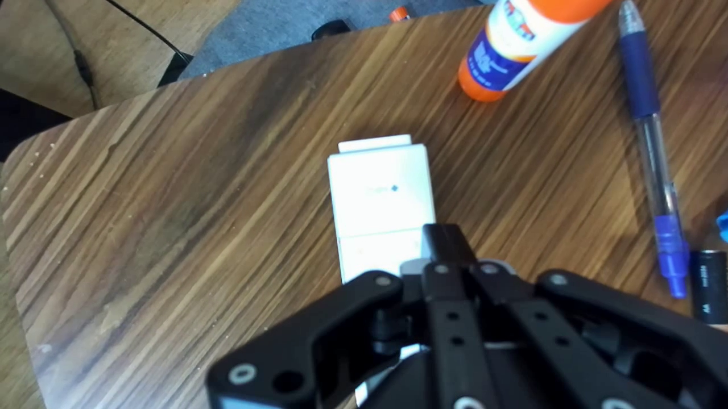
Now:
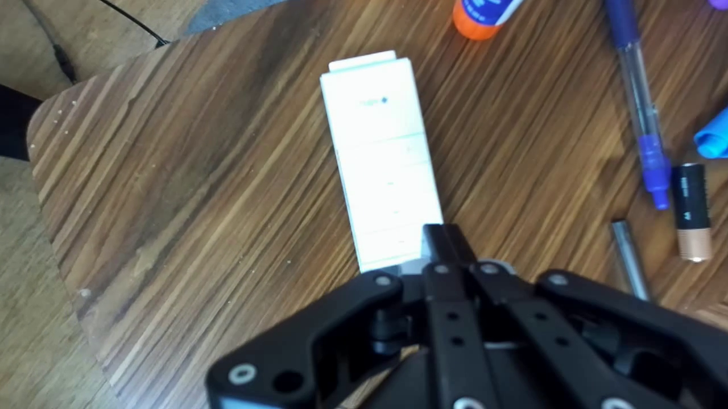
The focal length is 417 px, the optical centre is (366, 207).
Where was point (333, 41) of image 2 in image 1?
[329, 94]
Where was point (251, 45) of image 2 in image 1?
[242, 95]
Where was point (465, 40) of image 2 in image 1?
[470, 101]
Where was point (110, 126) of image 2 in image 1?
[87, 172]
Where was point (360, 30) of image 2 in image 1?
[359, 84]
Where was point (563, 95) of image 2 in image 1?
[574, 165]
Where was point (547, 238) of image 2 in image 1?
hidden
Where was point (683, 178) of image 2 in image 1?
[703, 266]
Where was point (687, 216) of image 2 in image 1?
[706, 308]
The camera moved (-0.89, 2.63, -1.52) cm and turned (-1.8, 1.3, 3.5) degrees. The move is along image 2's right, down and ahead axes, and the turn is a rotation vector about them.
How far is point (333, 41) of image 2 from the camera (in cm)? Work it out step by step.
Same point in image 1: (329, 94)
Lens distortion: small
With the camera's turn undone = (329, 94) rotated by (1.8, -1.3, -3.5) degrees = (312, 82)
Shift in y = 82 - 41 = 41 px
Pixels from centre = 82 - 207 = -125 px
Depth = (focal length × move down - pixels from centre × move ahead) / shift = (417 × 2.63 - (-125) × (-1.52)) / 41 = (1096.71 - 190) / 41 = 906.71 / 41 = 22.1 cm
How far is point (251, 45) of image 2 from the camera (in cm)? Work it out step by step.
Same point in image 1: (242, 95)
Lens distortion: small
With the camera's turn undone = (242, 95) rotated by (1.8, -1.3, -3.5) degrees = (223, 88)
Shift in y = 88 - 45 = 43 px
Pixels from centre = 88 - 207 = -119 px
Depth = (focal length × move down - pixels from centre × move ahead) / shift = (417 × 2.63 - (-119) × (-1.52)) / 43 = (1096.71 - 180.88) / 43 = 915.83 / 43 = 21.3 cm
